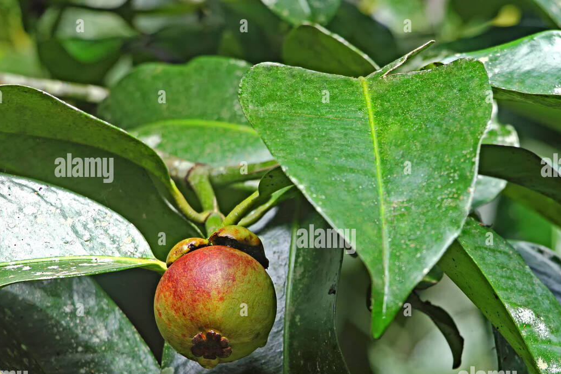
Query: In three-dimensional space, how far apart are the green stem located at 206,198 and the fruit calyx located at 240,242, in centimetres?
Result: They're about 6.0 centimetres apart.
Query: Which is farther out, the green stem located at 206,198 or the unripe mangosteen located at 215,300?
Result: The green stem is the farther one.
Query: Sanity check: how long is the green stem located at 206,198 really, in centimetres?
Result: That's around 3.2 centimetres.
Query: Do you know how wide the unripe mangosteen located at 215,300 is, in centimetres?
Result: 4.9 centimetres, roughly.
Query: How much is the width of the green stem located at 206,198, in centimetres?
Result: I'd put it at 0.8 centimetres.
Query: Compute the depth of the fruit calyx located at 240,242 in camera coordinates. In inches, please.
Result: Roughly 14.2 inches from the viewpoint.
